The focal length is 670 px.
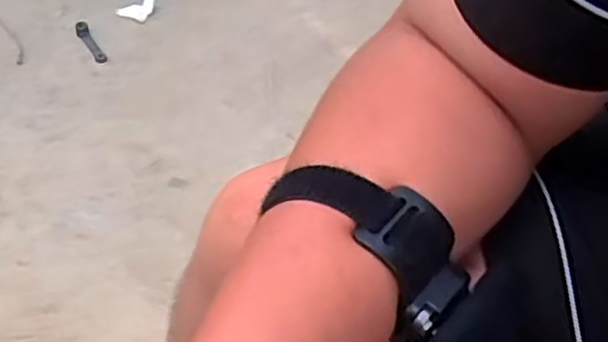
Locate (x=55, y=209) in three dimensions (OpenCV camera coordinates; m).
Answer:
(-0.393, 0.061, 1.014)

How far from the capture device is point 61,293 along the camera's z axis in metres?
0.904

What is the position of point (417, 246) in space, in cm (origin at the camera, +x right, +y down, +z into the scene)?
(4.4, 3.2, 29.1)

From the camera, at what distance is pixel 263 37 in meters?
1.373

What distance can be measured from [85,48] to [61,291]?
0.571 metres

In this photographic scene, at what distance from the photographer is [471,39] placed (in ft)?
1.070

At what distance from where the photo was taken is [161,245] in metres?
1.010

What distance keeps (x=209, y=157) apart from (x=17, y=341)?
0.455m

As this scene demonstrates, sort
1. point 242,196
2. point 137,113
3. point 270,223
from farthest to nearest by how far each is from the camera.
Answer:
point 137,113, point 242,196, point 270,223

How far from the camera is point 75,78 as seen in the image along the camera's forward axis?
1225 millimetres

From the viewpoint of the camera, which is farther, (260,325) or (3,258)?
(3,258)

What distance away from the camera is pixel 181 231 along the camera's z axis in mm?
1039

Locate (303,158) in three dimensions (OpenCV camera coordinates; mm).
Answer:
(-2, -5, 317)

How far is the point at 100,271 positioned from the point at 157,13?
652 mm

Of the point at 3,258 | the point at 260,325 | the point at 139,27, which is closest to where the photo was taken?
the point at 260,325

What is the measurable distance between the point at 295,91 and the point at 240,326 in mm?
1064

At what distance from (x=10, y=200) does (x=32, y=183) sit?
47 mm

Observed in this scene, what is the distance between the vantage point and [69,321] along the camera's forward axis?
0.876 metres

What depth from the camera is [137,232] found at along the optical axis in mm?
1018

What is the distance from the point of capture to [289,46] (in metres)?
1.367

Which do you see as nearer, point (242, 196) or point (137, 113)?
point (242, 196)

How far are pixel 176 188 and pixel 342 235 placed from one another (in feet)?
2.766

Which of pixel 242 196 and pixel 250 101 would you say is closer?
pixel 242 196
